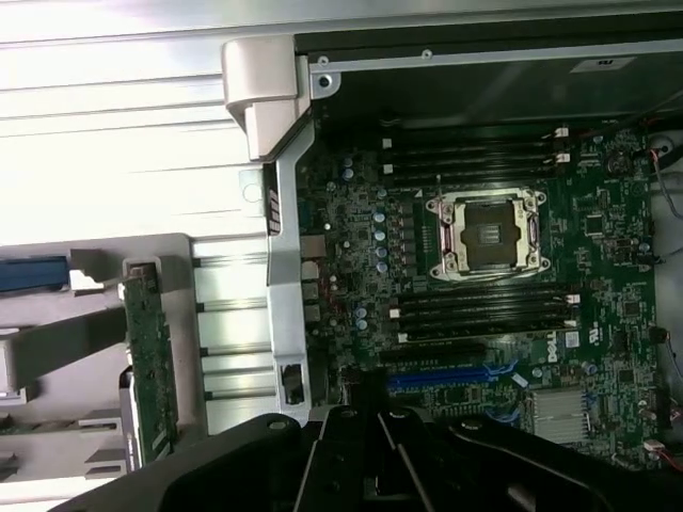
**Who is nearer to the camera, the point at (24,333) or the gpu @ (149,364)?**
I'd say the point at (24,333).

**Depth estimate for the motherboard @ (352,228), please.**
Roughly 35.2 cm.

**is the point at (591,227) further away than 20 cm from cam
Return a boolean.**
True

